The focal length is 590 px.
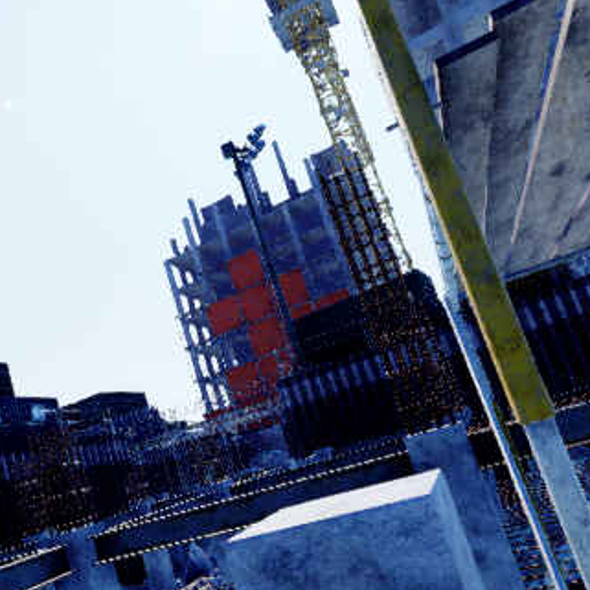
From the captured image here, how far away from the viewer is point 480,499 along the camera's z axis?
240 inches

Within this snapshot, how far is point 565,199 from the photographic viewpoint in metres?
3.88

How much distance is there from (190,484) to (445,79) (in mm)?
40317

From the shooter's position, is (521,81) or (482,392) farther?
(482,392)

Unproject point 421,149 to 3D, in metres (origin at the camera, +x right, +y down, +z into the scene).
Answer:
(0.35, -0.41, 1.89)

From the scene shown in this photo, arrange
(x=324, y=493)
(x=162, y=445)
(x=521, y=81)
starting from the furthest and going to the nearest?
(x=162, y=445) > (x=324, y=493) > (x=521, y=81)

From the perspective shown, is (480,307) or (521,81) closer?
(480,307)

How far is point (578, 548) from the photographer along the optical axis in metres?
1.61

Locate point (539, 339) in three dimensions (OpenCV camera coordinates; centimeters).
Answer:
(847, 178, 2266)

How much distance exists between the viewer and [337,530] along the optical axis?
1.57m

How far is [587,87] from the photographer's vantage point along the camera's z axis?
2.47 metres

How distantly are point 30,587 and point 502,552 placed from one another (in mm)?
5348

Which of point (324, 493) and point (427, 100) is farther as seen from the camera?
point (324, 493)

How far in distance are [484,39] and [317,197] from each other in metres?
67.4

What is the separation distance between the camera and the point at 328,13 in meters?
59.7

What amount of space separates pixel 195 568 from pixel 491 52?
2588 cm

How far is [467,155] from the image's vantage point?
2614 mm

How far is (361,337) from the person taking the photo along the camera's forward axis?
25810 millimetres

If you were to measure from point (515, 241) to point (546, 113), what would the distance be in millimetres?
2039

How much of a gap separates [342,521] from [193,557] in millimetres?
25714

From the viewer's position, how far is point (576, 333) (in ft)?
73.7

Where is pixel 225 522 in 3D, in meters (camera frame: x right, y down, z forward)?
(-0.89, 2.86, 7.01)

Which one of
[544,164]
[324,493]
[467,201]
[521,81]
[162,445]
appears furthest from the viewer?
[162,445]
